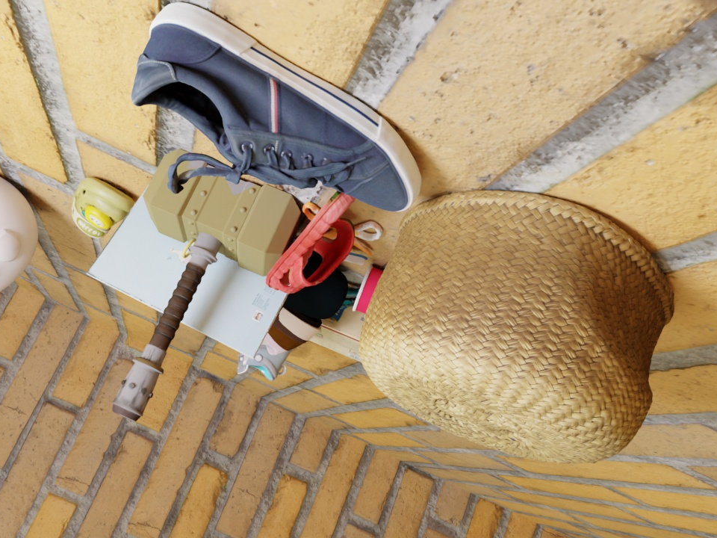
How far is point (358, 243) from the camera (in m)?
0.869
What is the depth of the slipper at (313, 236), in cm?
81.3
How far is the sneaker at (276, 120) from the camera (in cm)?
62.9
